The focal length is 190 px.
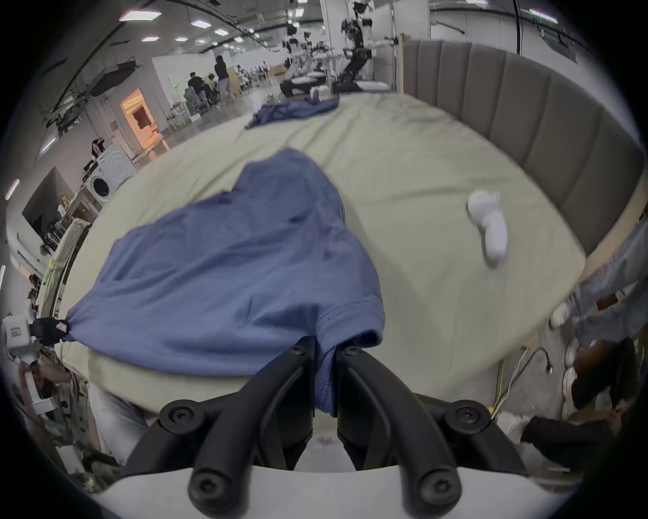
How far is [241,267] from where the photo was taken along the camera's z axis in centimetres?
21.6

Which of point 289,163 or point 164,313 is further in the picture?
point 289,163

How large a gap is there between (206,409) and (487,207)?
36.7cm

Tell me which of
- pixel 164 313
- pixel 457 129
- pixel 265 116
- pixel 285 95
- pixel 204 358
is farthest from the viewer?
pixel 285 95

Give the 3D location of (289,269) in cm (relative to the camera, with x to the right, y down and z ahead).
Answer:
(-3.5, 1.0, 19.4)

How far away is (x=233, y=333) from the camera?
0.524 feet

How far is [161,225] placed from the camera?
29.2 cm

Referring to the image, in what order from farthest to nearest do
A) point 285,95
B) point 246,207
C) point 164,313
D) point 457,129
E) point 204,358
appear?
point 285,95 → point 457,129 → point 246,207 → point 164,313 → point 204,358

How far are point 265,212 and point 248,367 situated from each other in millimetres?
200

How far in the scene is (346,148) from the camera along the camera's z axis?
375 mm

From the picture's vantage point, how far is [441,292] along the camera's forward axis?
18.6 cm

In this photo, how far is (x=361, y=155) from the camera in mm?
353

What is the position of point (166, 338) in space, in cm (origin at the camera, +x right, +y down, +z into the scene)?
(-18.3, 9.1, 16.2)

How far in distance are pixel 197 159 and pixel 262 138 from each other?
24.0cm

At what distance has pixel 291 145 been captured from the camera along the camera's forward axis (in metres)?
0.417

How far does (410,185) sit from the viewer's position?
28.8 cm

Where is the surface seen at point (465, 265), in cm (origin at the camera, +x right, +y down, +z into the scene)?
(17.8, 0.7, 19.9)

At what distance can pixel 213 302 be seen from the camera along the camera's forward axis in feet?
0.630

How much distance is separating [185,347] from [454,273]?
32.1cm

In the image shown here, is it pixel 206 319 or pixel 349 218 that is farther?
pixel 349 218

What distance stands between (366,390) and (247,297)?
15.2 centimetres

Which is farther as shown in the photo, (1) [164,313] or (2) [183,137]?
(2) [183,137]

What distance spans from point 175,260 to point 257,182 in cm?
18.8
